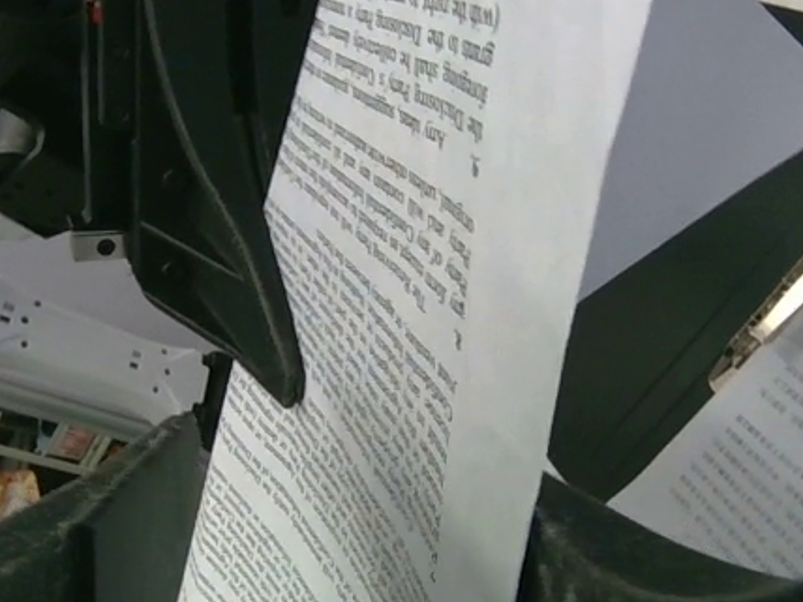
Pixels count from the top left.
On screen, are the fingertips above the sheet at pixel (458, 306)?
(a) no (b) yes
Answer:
(a)
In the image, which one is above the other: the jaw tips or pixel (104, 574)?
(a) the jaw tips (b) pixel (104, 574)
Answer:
(a)
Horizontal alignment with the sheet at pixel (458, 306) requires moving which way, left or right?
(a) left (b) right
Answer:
(b)
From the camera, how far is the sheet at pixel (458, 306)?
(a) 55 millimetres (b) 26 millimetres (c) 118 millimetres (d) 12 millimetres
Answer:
(c)
